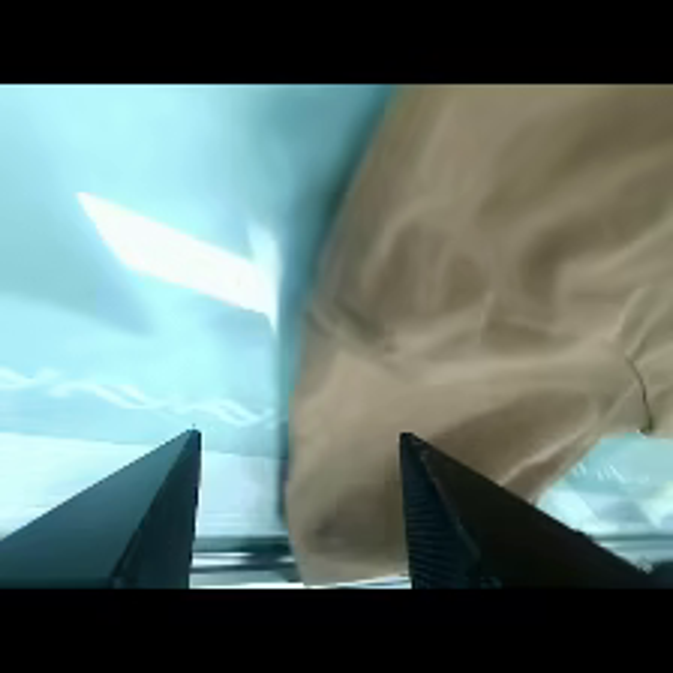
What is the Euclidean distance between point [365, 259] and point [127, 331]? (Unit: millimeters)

63 mm

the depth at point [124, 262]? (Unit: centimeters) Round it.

16 cm

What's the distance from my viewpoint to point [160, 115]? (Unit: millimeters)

136 mm

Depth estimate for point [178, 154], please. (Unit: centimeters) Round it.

14 cm

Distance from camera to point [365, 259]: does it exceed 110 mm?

yes

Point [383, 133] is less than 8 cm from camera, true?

no

